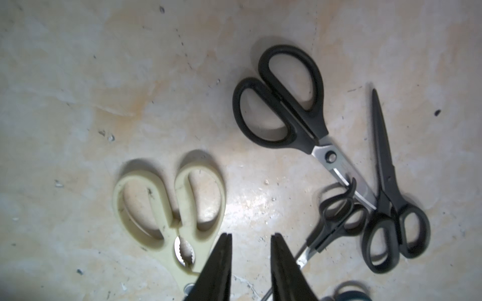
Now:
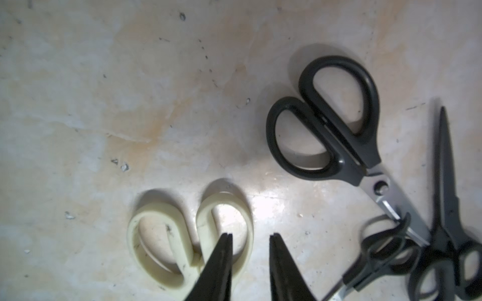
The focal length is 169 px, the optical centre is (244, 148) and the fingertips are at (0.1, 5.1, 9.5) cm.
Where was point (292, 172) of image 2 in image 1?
[256, 143]
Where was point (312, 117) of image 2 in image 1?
[270, 94]
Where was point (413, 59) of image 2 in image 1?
[349, 50]
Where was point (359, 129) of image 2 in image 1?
[310, 106]
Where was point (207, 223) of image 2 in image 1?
[184, 187]
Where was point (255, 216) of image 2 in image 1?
[227, 184]
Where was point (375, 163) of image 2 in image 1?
[323, 135]
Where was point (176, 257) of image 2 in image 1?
[157, 219]
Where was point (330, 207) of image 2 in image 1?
[291, 176]
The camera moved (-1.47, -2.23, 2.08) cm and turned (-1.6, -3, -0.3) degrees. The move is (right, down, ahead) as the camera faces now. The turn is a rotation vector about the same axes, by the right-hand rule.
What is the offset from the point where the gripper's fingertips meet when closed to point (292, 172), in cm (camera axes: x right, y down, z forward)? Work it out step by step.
Match in image 1: (256, 143)
Lens distortion: small
With the camera's turn undone = (256, 143) rotated by (1.6, 3, 0.3) degrees = (265, 138)
Disparity in y = 138 - 172 = -34 px
Pixels from centre = 138 - 148 = -10 px
Depth = (focal length × move down - pixels from centre × move ahead) / disparity = (169 × (-2.23) - (-10) × 2.08) / (-34) = (-376.87 - (-20.8)) / (-34) = -356.07 / (-34) = 10.5 cm
Right of the camera = (x - centre x) × depth / focal length = (292 - 244) × 10.5 / 169 = 3.0 cm
Down from the camera = (y - centre y) × depth / focal length = (172 - 148) × 10.5 / 169 = 1.5 cm
From the fingertips = (right, down, depth) - fingertips = (3.0, 1.5, 10.5) - (0.1, 5.1, 9.5) = (2.9, -3.6, 1.0) cm
Would closing now pinch that exact spot? no
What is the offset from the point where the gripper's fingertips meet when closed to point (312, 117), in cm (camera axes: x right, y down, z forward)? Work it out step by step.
Match in image 1: (270, 94)
Lens distortion: small
With the camera's turn undone = (270, 94) rotated by (1.6, 3, 0.3) degrees = (280, 88)
Disparity in x = 280 - 312 = -32 px
Pixels from centre = 280 - 244 = 36 px
Depth = (focal length × move right - pixels from centre × move ahead) / disparity = (169 × (-1.47) - 36 × 2.08) / (-32) = (-248.43 - 74.88) / (-32) = -323.31 / (-32) = 10.1 cm
Right of the camera ≈ 4.1 cm
Down from the camera ≈ -1.7 cm
From the fingertips = (right, down, depth) - fingertips = (4.1, -1.7, 10.1) - (0.1, 5.1, 9.5) = (4.0, -6.8, 0.6) cm
Would closing now pinch that exact spot? no
